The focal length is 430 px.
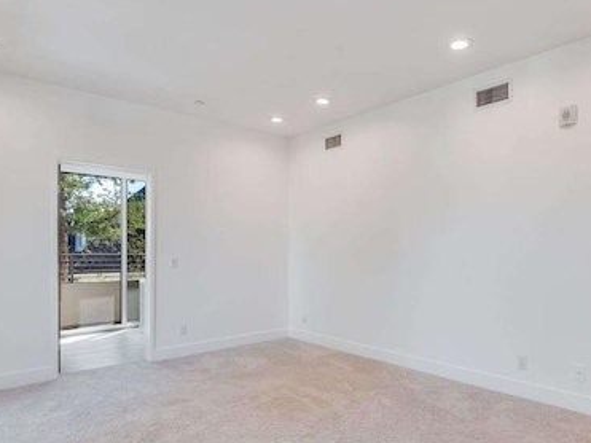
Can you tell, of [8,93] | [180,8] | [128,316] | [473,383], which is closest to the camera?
[180,8]

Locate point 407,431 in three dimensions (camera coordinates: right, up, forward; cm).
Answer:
(79, -148, 288)

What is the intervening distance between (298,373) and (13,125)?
11.8 ft

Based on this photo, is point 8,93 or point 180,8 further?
point 8,93

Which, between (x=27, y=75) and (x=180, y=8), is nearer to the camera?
(x=180, y=8)

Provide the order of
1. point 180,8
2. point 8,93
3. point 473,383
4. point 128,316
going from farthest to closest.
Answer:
point 128,316 → point 8,93 → point 473,383 → point 180,8

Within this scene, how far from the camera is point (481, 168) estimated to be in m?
3.86

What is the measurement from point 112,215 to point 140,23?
475 centimetres

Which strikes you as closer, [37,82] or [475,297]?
[475,297]

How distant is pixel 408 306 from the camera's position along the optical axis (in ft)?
14.7

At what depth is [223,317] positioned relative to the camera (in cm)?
560

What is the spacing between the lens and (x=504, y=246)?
363cm

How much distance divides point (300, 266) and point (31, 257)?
3050 millimetres

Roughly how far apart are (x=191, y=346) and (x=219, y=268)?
100 cm

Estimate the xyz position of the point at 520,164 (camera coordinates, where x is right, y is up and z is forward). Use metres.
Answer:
(1.95, 0.48, 3.56)

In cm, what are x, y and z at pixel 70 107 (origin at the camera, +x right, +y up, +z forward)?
(-221, 112, 475)

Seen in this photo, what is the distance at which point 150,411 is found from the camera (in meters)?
3.47

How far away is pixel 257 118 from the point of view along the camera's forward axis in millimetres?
5543

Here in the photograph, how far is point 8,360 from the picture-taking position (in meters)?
4.27

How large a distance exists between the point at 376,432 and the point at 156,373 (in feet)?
8.41

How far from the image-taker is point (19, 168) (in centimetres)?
446

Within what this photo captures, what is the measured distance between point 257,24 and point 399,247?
2.60m

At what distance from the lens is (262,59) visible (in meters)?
3.84
